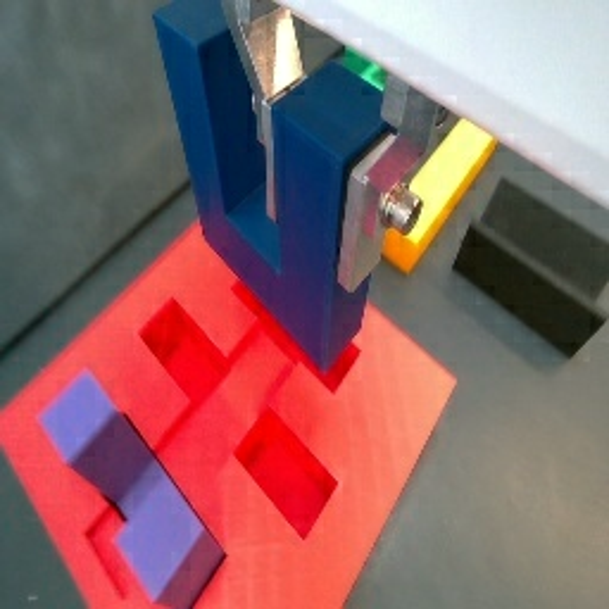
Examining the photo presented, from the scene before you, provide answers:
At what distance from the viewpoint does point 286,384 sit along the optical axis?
264mm

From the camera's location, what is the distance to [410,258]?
357mm

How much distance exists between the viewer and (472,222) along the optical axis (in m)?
0.336

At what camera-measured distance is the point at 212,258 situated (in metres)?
0.311

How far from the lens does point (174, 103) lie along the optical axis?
18.3 cm

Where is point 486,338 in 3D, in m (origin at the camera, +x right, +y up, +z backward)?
(0.174, -0.022, -0.340)

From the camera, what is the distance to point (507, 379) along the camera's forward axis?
0.323 m

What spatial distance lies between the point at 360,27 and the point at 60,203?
36.6 cm

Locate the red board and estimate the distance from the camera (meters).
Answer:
(393,393), 0.260 meters

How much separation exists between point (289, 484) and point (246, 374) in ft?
0.229

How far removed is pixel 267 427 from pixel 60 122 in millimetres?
292

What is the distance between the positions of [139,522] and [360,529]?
0.410 feet

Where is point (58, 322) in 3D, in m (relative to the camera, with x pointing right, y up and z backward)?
(-0.226, -0.011, -0.350)

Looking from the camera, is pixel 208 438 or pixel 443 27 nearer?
pixel 443 27

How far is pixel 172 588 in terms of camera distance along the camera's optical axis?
170mm

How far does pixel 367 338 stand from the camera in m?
0.279

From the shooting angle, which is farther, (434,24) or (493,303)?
(493,303)

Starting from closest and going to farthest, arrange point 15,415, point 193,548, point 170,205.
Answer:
point 193,548 < point 15,415 < point 170,205
